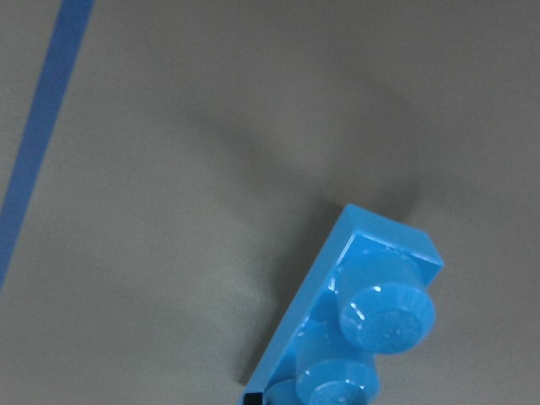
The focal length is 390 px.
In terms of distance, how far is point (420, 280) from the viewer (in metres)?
0.126

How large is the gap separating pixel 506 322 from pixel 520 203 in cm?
5.3

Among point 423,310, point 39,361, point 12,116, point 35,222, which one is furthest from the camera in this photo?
point 39,361

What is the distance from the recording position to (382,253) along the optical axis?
13.1 centimetres

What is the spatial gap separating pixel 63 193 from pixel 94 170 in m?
0.018

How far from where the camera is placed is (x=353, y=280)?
0.410 feet

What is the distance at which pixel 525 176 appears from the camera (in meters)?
0.132

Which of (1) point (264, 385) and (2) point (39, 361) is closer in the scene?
(1) point (264, 385)

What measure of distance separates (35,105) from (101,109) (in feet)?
0.082

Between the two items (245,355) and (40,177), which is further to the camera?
(245,355)

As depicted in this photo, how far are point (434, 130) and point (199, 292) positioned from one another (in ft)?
0.371

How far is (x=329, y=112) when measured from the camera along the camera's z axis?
5.04 inches

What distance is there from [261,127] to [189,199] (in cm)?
4.0

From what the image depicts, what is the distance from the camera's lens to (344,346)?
0.134 metres

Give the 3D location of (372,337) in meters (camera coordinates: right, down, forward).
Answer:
(0.032, 0.041, 0.122)

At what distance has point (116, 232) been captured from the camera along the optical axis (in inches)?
6.35

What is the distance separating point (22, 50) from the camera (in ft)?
0.435

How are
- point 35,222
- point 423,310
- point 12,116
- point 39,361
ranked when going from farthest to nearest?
point 39,361 > point 35,222 > point 12,116 > point 423,310

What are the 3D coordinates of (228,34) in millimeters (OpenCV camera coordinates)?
(-13, -53, 123)

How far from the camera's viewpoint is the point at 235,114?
0.432 feet

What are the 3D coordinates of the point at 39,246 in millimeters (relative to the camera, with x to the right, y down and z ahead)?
(-100, 18, 169)

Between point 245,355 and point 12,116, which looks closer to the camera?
point 12,116
